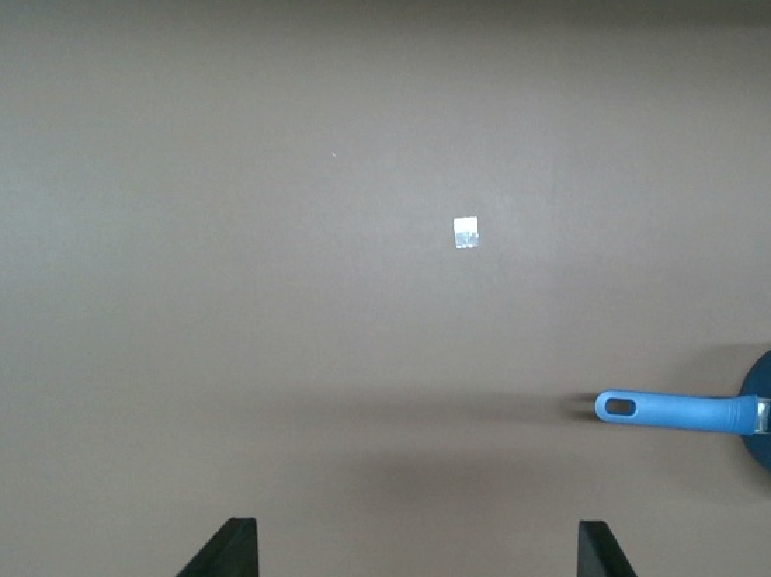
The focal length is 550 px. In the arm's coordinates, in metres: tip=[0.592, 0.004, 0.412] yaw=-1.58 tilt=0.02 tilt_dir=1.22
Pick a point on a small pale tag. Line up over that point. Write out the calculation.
Small pale tag: pixel (468, 233)
Spot straight below the gripper: (451, 351)
Gap right in the picture: about 0.020 m
Gap up in the picture: about 0.123 m
Picture right, in the arm's axes = (cos(yaw), sin(yaw)) = (cos(-1.58), sin(-1.58)) = (-0.009, -1.000)
Picture up, in the arm's axes = (-sin(yaw), cos(yaw)) = (1.000, -0.009)
Move = gap right * picture right + gap up * picture up = 0.020 * (-0.009, -1.000) + 0.123 * (1.000, -0.009) = (0.123, -0.021) m
Target = tip + move = (0.592, 0.004) + (0.123, -0.021) = (0.715, -0.017) m
Length of the move = sqrt(0.123^2 + (-0.021)^2) = 0.125 m
Lined up already (within 0.02 m)? 0.125 >= 0.02, so no
